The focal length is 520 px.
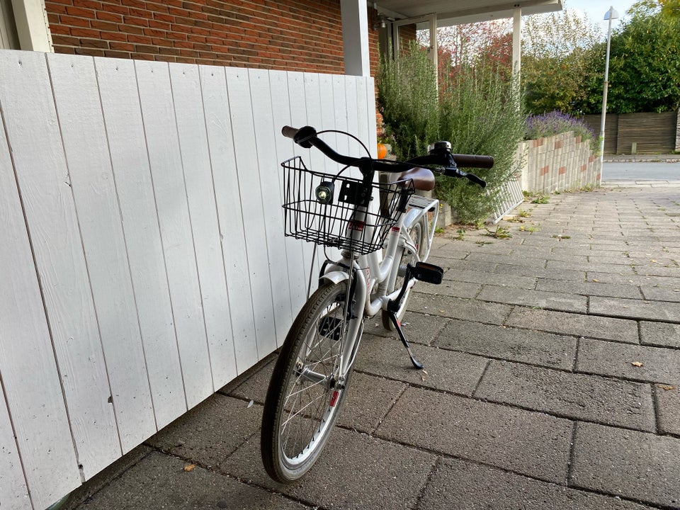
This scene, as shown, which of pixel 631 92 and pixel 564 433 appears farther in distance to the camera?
pixel 631 92

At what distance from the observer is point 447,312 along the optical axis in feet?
11.4

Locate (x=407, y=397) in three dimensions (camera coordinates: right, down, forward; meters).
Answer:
(0.32, 0.67, 2.44)

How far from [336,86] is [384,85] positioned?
3.36 meters

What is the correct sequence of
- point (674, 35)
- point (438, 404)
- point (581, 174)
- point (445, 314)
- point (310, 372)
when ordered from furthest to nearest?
point (674, 35) > point (581, 174) > point (445, 314) > point (438, 404) > point (310, 372)

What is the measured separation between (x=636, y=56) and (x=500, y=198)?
2071cm

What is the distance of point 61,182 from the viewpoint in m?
1.69

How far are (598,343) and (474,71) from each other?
14.4 feet

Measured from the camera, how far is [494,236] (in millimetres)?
5703

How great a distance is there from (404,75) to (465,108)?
38.1 inches

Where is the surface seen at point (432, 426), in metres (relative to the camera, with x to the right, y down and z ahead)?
(0.39, 0.73, 2.21)

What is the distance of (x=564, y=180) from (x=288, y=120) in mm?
10134

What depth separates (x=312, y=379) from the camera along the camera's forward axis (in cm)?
197

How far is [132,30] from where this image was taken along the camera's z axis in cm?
543

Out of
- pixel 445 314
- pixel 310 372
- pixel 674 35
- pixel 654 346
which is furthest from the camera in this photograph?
pixel 674 35

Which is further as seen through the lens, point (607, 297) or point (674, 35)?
point (674, 35)

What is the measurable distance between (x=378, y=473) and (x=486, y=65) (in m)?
5.95

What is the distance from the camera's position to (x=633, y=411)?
7.36ft

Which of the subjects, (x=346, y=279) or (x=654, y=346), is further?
(x=654, y=346)

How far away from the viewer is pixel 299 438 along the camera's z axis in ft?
6.97

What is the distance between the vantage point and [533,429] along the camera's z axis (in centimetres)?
216

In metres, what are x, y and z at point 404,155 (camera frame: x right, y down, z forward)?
(0.76, -1.17, 6.11)

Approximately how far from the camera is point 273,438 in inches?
67.4
